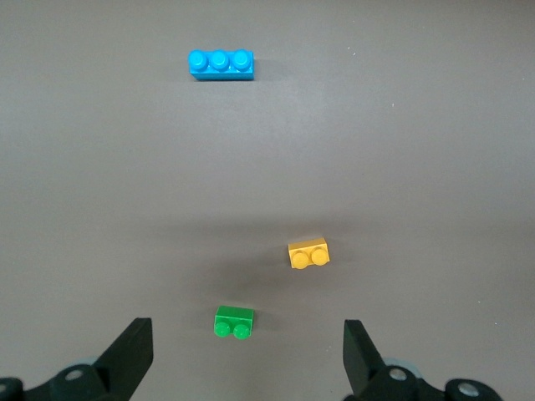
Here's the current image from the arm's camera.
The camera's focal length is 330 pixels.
[request] To reach the yellow block at (307, 252), which vertical direction in the picture must the blue three-stud brick at (218, 64) travel?
[reply] down
[request] Advancing 20 inches: do the gripper fingertips pass the green brick at (232, 319)? Reply YES or NO.
[reply] YES
[request] If the robot picked up the yellow block at (307, 252), would it need to carry it left or right to reach the blue three-stud brick at (218, 64)?
[reply] left
[request] moving the gripper 29 inches forward: do the fingertips end up past the blue three-stud brick at (218, 64)? Reply YES or NO.
[reply] YES
[request] Which side of the gripper jaws is the green brick at (232, 319) on in the image, right or left?
[reply] left
[request] To bring the green brick at (232, 319) over to the yellow block at (307, 252), does the robot need to move it down or up in the image?
[reply] up
